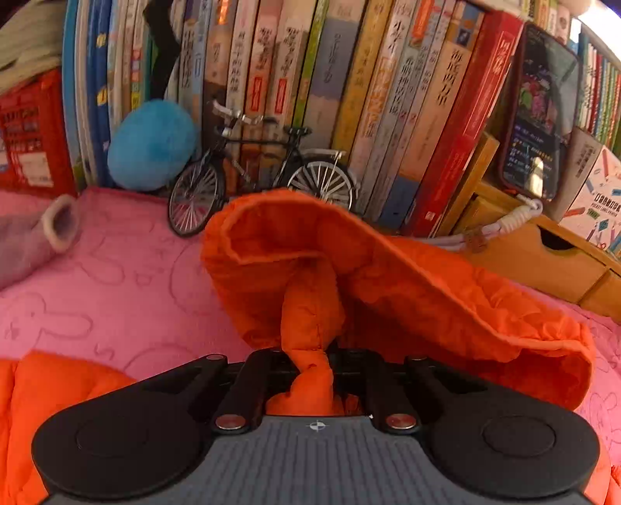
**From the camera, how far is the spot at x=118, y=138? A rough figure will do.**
approx. 160 millimeters

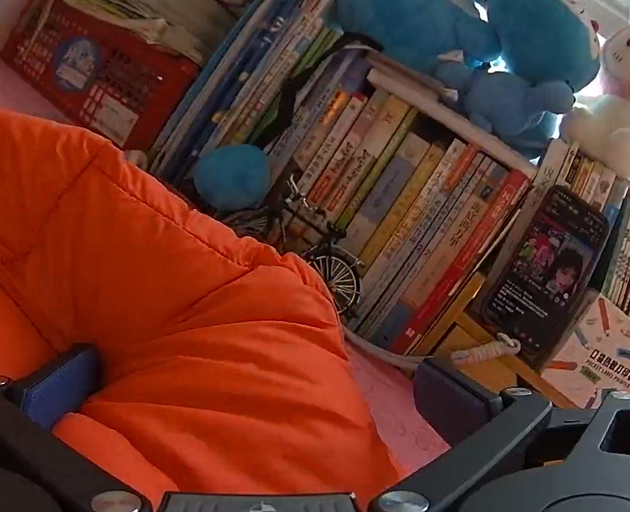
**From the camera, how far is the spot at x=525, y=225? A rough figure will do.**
approx. 467 millimeters

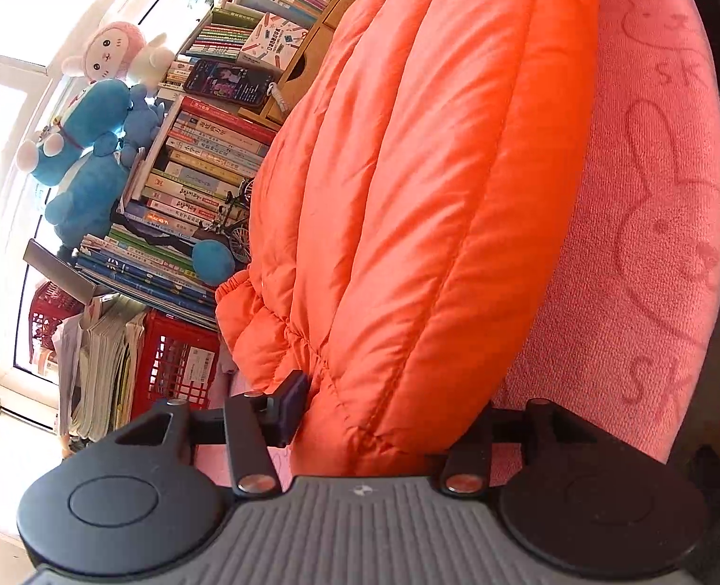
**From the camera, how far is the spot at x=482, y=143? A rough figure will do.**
approx. 71 millimeters

